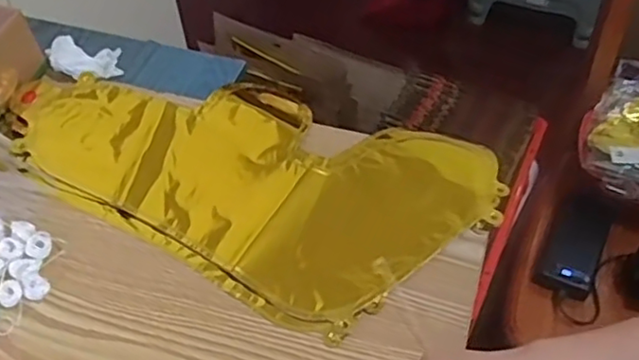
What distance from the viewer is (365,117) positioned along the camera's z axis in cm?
95.7

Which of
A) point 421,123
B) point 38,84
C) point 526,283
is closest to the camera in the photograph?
point 38,84

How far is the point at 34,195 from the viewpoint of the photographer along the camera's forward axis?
1.836 ft

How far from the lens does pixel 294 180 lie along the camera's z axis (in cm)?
55.2

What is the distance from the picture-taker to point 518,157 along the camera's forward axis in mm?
915

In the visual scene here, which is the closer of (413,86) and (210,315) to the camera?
(210,315)

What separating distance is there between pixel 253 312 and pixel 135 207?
0.479ft

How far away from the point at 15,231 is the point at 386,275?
0.304 meters

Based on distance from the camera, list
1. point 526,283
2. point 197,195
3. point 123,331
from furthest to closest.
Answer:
point 526,283 → point 197,195 → point 123,331

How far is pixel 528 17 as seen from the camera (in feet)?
6.691

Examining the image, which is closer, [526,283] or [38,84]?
[38,84]

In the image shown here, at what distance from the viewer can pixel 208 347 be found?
0.468 m

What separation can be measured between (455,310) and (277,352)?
0.138 metres

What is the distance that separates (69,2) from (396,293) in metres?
1.295

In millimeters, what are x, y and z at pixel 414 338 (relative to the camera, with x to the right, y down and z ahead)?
(70, 117, 465)

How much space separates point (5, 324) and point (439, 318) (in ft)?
1.076

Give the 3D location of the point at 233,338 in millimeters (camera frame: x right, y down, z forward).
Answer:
(-64, 118, 472)

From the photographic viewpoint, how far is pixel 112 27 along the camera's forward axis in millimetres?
1600

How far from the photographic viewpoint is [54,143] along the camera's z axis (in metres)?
0.593

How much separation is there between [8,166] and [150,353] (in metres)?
0.240

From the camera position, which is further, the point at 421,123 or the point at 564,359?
the point at 421,123

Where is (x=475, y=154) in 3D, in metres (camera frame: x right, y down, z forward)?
(0.144, -0.023, 0.590)

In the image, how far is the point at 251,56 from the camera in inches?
33.20
